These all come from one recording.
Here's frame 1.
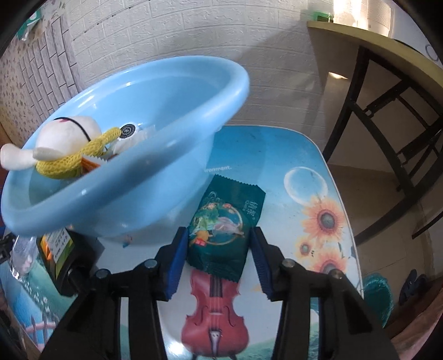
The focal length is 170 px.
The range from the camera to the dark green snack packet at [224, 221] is 12 centimetres.
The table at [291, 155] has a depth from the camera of 18 centimetres.
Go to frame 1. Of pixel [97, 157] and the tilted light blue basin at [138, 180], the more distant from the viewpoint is pixel [97, 157].
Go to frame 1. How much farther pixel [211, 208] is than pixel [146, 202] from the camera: 4 centimetres.
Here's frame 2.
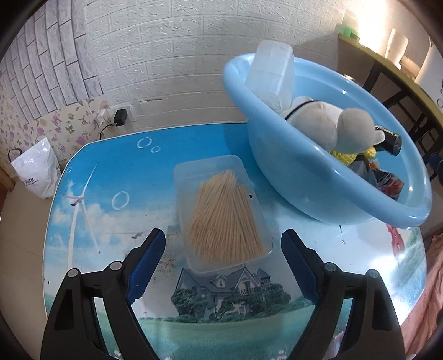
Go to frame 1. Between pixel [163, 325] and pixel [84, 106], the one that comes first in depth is pixel [163, 325].
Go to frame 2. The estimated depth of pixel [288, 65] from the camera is 13 centimetres.
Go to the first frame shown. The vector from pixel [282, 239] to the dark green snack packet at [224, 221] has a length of 5 centimetres.
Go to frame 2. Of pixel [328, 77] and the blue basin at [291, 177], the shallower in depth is the blue basin at [291, 177].
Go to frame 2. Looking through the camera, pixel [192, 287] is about 12 centimetres away.
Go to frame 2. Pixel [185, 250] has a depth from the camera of 13 centimetres.
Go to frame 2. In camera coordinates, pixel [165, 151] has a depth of 19 centimetres.
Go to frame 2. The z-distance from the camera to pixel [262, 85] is 13 centimetres.
